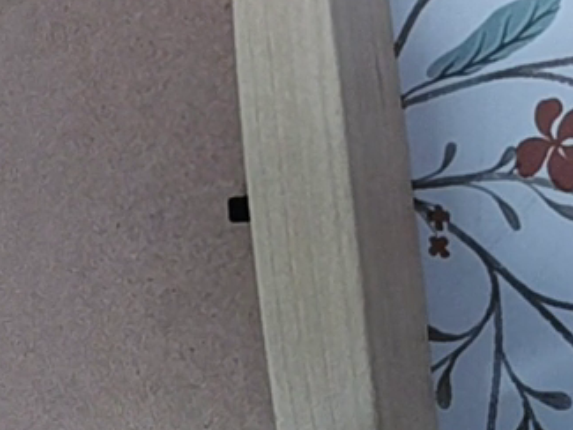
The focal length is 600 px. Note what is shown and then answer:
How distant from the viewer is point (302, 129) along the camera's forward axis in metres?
0.094

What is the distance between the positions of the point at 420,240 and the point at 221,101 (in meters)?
0.050

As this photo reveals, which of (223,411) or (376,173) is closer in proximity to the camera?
(376,173)

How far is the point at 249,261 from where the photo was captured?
11.9cm

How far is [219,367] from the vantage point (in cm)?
12.4

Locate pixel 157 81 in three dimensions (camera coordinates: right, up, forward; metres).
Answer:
(-0.029, 0.030, 0.131)

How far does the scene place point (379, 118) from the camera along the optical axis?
0.327ft

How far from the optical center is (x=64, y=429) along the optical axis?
151 millimetres

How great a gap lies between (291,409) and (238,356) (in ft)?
0.098

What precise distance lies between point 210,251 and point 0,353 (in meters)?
0.090

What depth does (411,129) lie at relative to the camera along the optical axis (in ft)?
0.348

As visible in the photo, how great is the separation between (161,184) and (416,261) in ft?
0.193

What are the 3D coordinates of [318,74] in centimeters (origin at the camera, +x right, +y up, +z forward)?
(0.5, 2.2, 9.3)

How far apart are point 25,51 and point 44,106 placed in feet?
0.067

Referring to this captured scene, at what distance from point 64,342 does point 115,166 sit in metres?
0.050

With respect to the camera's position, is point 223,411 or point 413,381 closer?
point 413,381

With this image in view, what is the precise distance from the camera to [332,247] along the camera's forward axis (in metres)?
0.091

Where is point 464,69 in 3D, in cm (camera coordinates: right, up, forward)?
(3.1, 2.6, 10.1)

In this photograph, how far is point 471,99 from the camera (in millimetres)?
100

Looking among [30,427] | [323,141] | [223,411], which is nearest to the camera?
[323,141]

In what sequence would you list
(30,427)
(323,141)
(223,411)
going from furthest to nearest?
(30,427)
(223,411)
(323,141)

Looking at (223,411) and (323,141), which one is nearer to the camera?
(323,141)

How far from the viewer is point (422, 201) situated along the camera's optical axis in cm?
10.5
